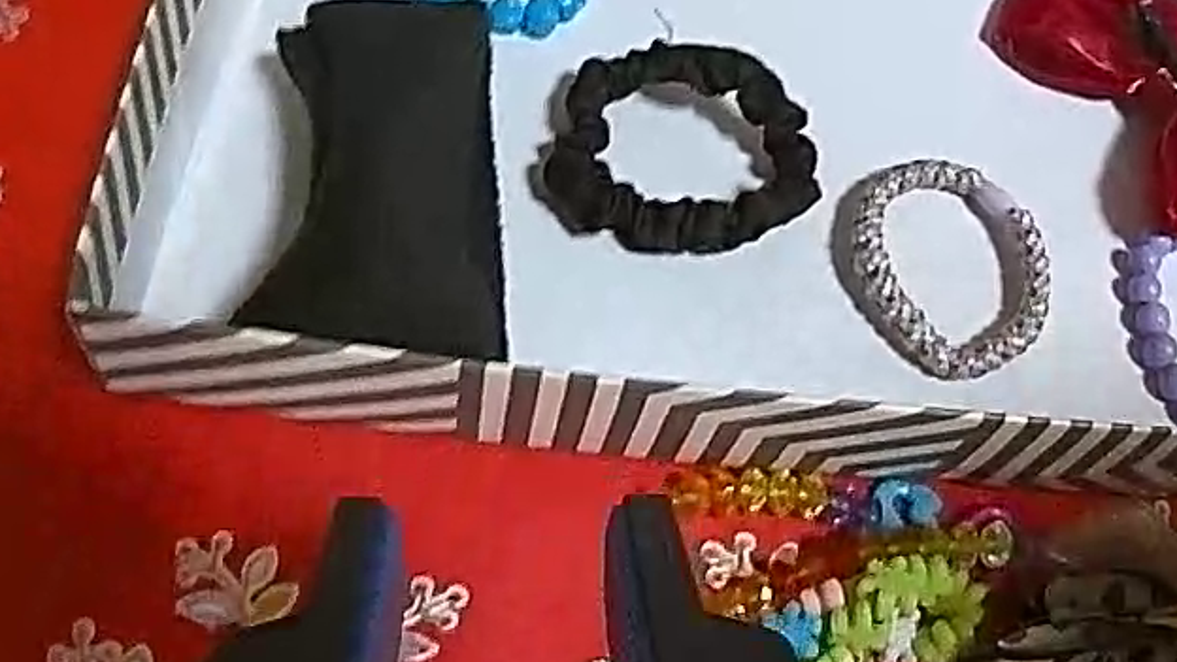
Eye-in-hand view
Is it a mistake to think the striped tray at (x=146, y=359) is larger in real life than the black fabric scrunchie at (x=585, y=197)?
no
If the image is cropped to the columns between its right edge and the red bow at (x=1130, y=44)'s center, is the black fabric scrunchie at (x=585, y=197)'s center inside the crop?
no
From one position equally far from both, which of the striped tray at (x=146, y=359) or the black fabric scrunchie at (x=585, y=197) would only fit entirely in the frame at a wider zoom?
the striped tray
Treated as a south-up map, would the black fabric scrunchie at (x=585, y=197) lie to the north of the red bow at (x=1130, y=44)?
yes
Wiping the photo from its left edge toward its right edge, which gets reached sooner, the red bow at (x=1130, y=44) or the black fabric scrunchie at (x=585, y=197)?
the black fabric scrunchie
